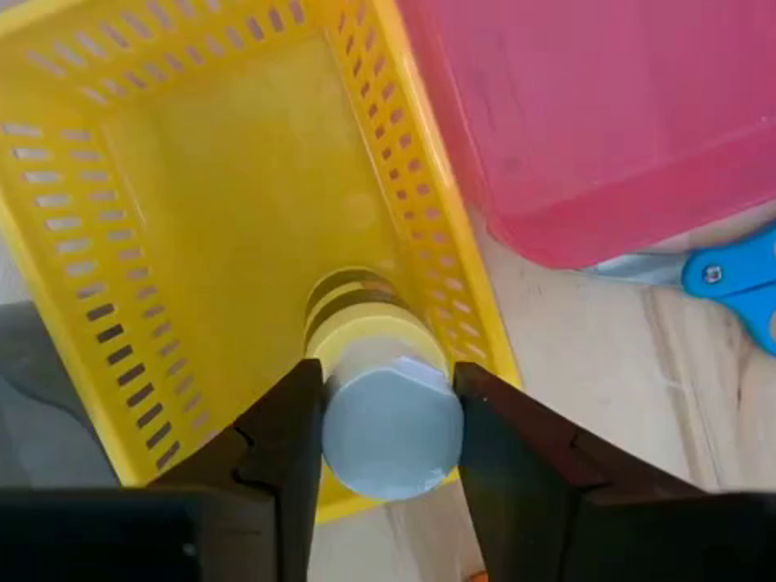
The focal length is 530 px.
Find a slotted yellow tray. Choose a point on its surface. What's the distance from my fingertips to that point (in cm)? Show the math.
Where the fingertips would meet: at (391, 382), depth ~ 10.9 cm
Slotted yellow tray: at (131, 194), depth ~ 18.8 cm
Forward = object depth - fingertip depth = 18.8 - 10.9 = 7.9 cm
Right of the fingertips ~ -8.5 cm
Down from the fingertips ~ -5.4 cm
Straight-line distance = sqrt(forward**2 + right**2 + down**2) = sqrt(7.9**2 + (-8.5)**2 + (-5.4)**2) = 12.8 cm
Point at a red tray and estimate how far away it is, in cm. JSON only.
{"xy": [631, 113], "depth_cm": 17.9}
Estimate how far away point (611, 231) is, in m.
0.125
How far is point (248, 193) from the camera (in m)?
0.187
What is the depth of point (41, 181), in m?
0.150
